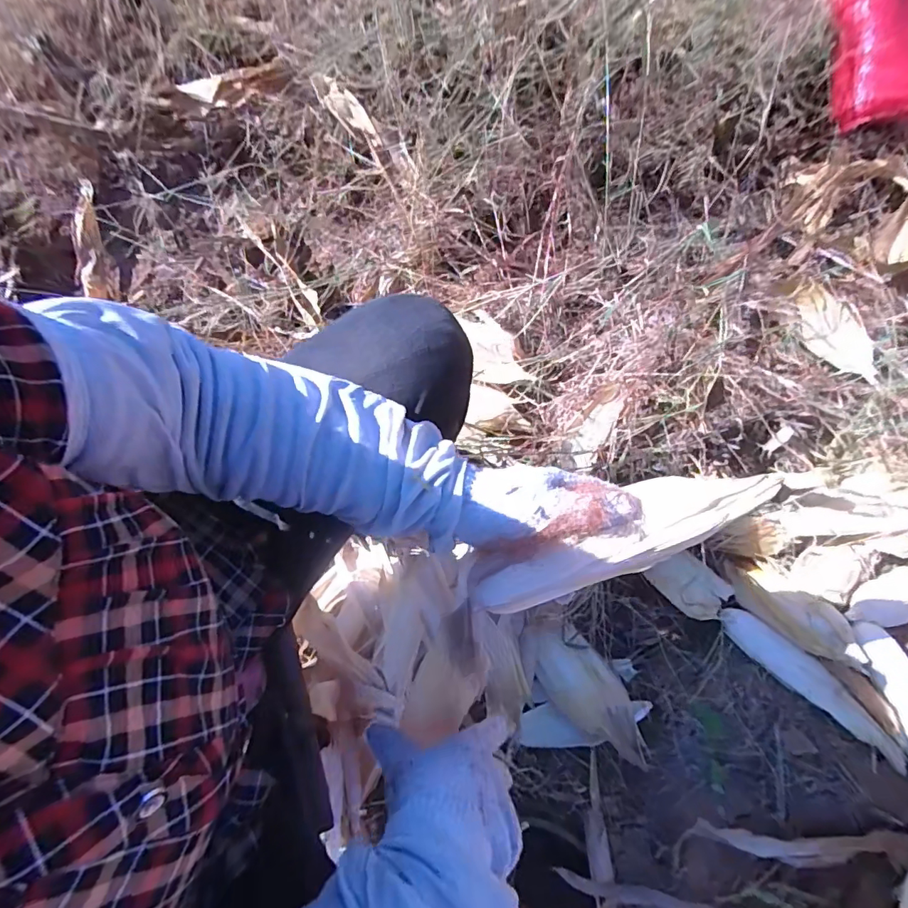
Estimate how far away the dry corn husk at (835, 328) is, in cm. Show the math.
Edges: (800, 292), (874, 383)
Physical size ≈ 19.1 cm
Apparent size = √((874 − 800)² + (383 − 292)²) = 117 px
Focal length ≈ 480 px
Depth = focal length × physical size / apparent size = 480 × 19.1 / 117 = 78.4 cm
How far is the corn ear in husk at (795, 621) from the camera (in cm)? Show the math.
Edges: (723, 563), (868, 660)
Physical size ≈ 24.7 cm
Apparent size = √((868 − 723)² + (660 − 563)²) = 174 px
Depth = focal length × physical size / apparent size = 480 × 24.7 / 174 = 68.1 cm
